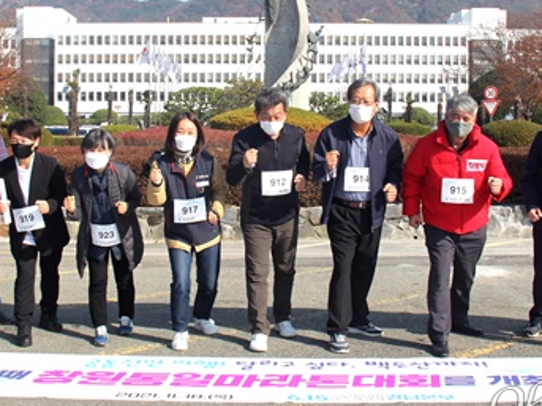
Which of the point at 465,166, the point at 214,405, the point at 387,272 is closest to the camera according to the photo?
the point at 214,405

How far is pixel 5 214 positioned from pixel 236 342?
2.00 m

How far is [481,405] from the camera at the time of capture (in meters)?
5.03

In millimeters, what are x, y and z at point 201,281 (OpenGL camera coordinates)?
(-540, -614, -6762)

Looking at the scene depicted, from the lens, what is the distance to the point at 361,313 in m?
6.73

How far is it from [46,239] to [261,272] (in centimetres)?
170

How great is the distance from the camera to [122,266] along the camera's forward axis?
6722mm

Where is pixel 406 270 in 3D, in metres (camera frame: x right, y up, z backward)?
(1.56, -0.78, -9.93)

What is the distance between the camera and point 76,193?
21.9 ft

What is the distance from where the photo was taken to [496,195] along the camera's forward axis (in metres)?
6.11

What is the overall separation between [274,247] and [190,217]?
0.67 metres

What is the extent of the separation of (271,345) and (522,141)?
1439 centimetres

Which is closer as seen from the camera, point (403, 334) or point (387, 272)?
point (403, 334)

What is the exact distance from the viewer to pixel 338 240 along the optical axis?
631 cm

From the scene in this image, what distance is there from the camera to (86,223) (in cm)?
659

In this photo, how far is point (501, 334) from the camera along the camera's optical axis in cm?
673

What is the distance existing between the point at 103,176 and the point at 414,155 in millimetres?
2342

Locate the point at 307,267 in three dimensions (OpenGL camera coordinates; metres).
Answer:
(0.43, -0.77, -10.30)

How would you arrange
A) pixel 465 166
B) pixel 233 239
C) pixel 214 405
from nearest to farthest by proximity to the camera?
pixel 214 405
pixel 465 166
pixel 233 239

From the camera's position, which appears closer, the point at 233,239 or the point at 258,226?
the point at 258,226

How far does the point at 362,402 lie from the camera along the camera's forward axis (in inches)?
201

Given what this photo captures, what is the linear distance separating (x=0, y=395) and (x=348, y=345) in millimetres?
2439
